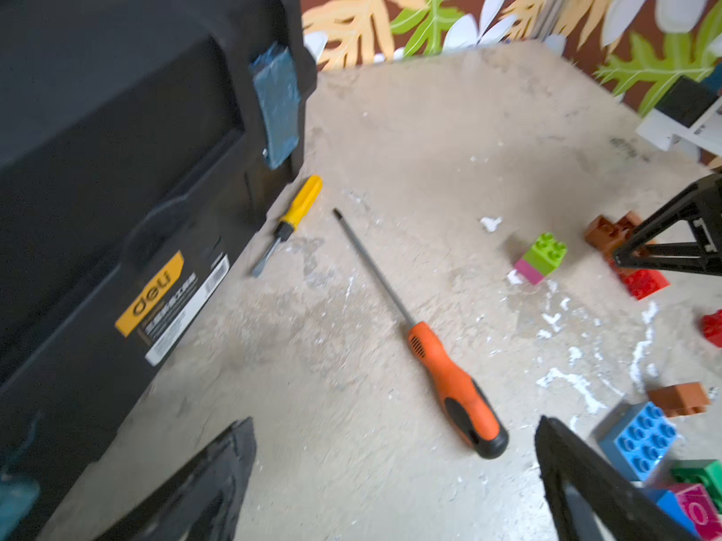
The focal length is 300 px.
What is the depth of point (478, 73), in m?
0.578
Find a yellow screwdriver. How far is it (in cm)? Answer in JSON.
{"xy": [307, 194], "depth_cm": 31.5}
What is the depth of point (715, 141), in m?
0.225
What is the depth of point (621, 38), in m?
0.678
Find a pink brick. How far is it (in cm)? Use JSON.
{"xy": [530, 273], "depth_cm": 33.8}
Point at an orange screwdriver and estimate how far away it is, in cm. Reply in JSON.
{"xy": [464, 402], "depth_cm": 22.9}
